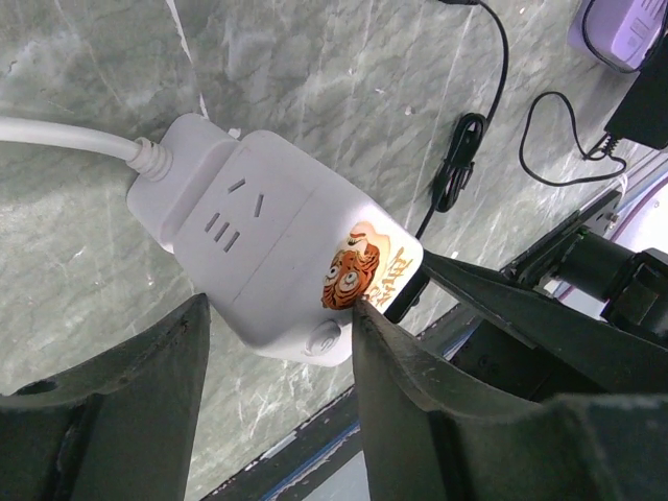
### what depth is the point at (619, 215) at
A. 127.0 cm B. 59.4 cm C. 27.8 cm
B.

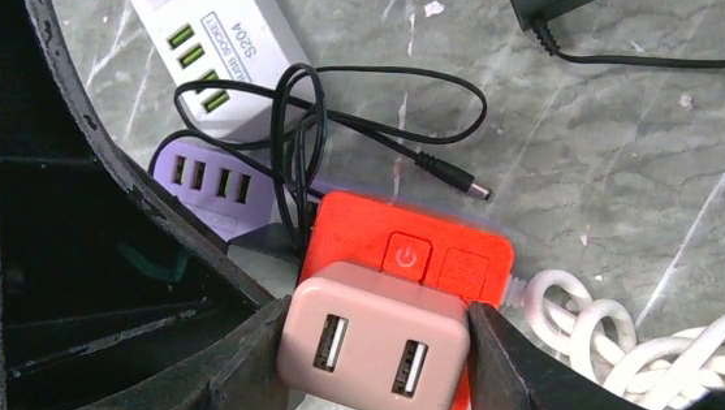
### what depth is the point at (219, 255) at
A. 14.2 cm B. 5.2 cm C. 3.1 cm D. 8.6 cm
A.

